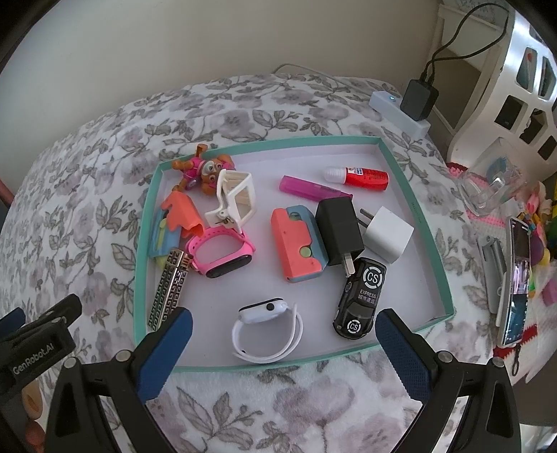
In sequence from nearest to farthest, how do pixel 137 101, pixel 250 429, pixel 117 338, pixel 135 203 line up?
pixel 250 429, pixel 117 338, pixel 135 203, pixel 137 101

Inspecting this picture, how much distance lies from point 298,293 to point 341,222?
0.074m

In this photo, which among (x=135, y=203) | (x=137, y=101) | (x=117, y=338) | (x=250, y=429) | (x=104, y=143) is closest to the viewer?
(x=250, y=429)

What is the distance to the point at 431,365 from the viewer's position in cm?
5.3

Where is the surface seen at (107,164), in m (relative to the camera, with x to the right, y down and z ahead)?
(-0.303, -0.117, 0.295)

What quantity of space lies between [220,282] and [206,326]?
4.5 cm

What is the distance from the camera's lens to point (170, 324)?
0.082 meters

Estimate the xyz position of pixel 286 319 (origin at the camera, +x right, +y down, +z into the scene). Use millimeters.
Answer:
(7, 81, 182)

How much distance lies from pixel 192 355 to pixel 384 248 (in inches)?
8.03

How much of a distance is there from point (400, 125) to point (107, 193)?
0.495 m

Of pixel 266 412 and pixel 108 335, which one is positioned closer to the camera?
pixel 266 412

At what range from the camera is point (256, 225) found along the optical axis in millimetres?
228

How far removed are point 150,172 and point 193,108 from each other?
166 millimetres

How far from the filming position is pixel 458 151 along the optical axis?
27.2 centimetres

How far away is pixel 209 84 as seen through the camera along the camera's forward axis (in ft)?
1.351

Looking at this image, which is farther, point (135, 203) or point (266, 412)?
point (135, 203)

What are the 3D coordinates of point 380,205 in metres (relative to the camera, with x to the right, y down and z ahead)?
(0.117, -0.026, 0.235)

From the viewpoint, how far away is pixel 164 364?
0.069m

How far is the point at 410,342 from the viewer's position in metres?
0.069

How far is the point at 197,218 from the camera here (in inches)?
7.64

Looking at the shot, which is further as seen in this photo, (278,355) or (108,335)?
(108,335)

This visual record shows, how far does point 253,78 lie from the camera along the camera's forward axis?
40.8 cm

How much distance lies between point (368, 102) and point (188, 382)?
504 mm
